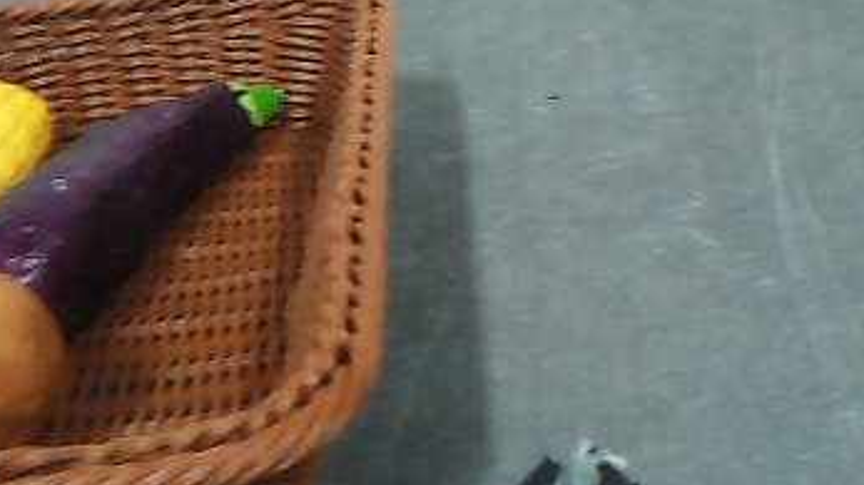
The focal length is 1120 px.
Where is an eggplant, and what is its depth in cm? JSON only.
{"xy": [115, 195], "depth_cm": 33.8}
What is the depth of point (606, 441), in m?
0.309
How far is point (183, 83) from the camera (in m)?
0.443
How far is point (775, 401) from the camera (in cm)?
31.8
